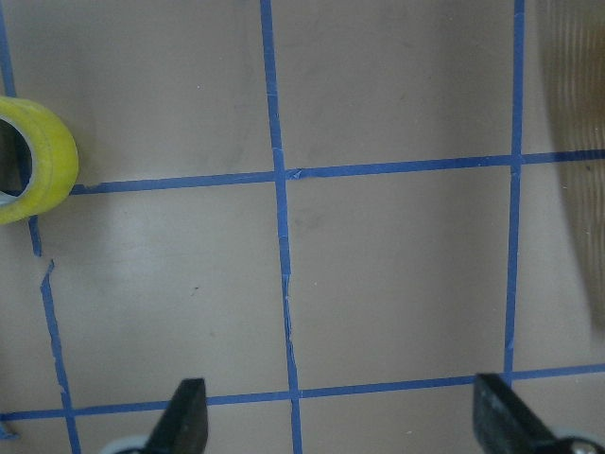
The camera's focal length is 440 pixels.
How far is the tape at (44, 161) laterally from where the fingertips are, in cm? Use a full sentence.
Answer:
In the left-right direction, the tape at (44, 161) is displaced from the claw by 23.4 cm to the left.
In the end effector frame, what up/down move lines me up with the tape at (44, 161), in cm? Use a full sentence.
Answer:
In gripper coordinates, the vertical delta from the gripper's pointing axis to the tape at (44, 161) is 9.5 cm up.
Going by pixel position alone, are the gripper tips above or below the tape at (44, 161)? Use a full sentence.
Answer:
The gripper tips appear below the tape at (44, 161) in the image.
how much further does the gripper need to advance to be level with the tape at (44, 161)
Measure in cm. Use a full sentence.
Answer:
Only counting the approach direction, the tape at (44, 161) is forward of the fingertip plane by 22.2 cm.
